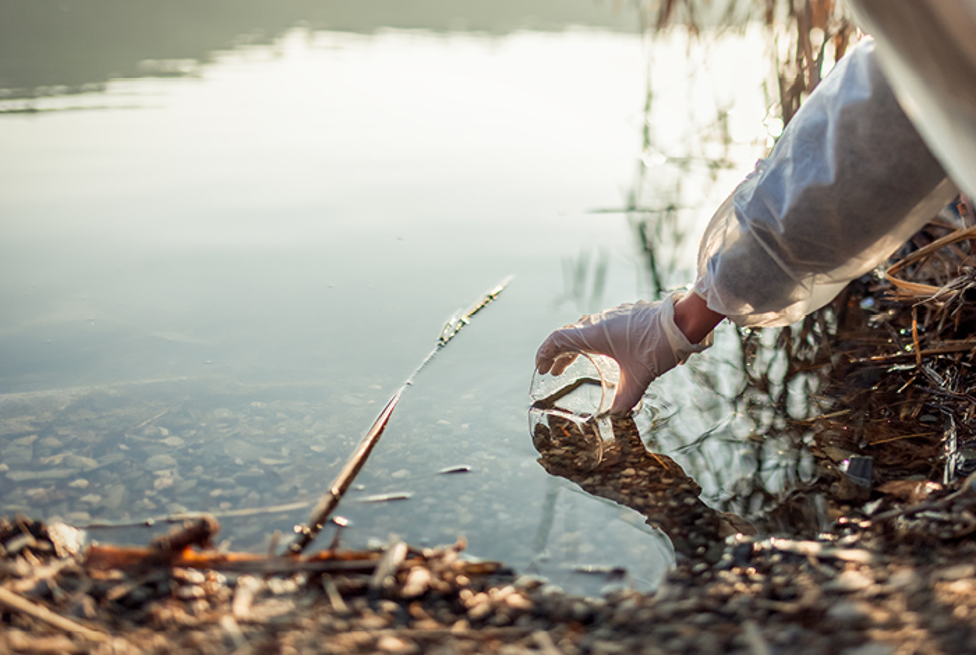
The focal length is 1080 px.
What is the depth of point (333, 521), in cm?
97.0
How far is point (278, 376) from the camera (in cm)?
121.9
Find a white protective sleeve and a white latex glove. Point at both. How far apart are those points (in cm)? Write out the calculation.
White protective sleeve: at (823, 201), depth ≈ 100.3 cm
White latex glove: at (625, 344), depth ≈ 116.2 cm
Offset across the image ≈ 21.2 cm
Depth offset = 116.2 − 100.3 = 15.9 cm
Total distance = √(offset across the image² + depth offset²) = √(21.2² + 15.9²) = 26.5 cm
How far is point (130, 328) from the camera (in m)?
1.324
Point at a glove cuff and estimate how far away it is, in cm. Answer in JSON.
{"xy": [678, 333], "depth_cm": 112.9}
